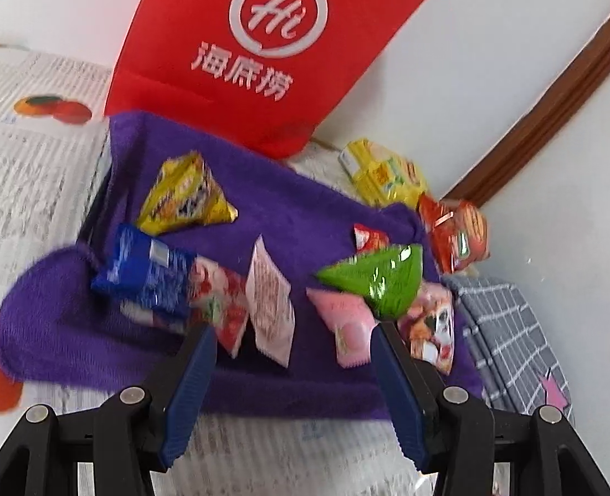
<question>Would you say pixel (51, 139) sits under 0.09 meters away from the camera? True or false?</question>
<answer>False</answer>
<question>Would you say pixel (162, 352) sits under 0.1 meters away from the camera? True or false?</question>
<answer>False</answer>
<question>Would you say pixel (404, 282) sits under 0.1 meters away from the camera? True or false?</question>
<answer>False</answer>
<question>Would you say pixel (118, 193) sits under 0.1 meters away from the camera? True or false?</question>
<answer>False</answer>
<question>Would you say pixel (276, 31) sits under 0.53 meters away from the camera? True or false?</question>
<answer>True</answer>
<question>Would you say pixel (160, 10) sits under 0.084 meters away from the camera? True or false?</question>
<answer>False</answer>
